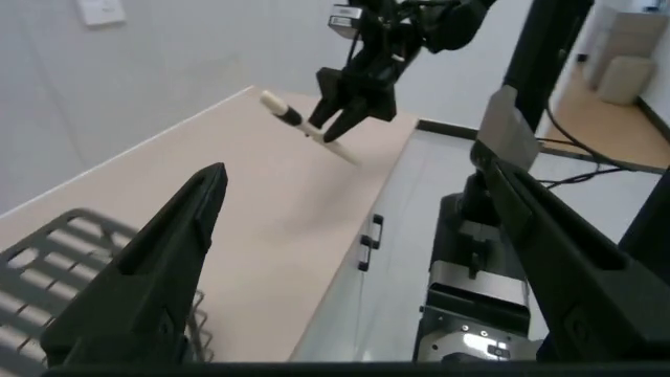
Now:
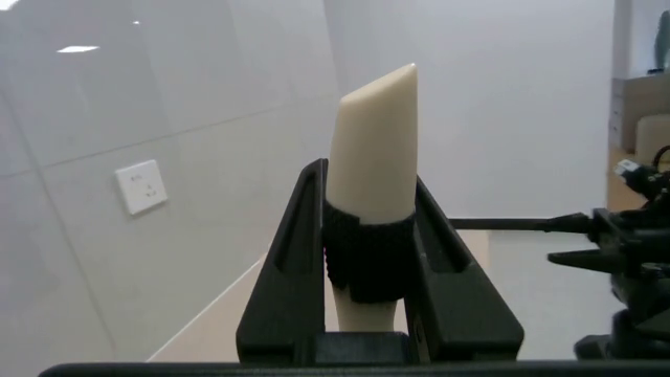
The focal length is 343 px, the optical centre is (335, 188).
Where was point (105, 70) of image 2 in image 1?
out of view
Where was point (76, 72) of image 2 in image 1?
out of view
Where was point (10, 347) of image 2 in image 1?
out of view
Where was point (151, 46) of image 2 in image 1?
out of view
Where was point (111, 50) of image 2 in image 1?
out of view
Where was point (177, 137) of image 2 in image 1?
out of view
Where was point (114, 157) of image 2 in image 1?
out of view
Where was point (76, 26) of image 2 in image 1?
out of view
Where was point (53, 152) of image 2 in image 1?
out of view
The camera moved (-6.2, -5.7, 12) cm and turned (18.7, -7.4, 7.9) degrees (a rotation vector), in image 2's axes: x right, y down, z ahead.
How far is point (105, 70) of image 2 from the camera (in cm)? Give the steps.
Same point in image 1: out of view, so can't triangulate
Depth by eye ≈ 60.0 cm
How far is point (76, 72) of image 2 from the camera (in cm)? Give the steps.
Same point in image 1: out of view, so can't triangulate
Depth by eye ≈ 55.7 cm
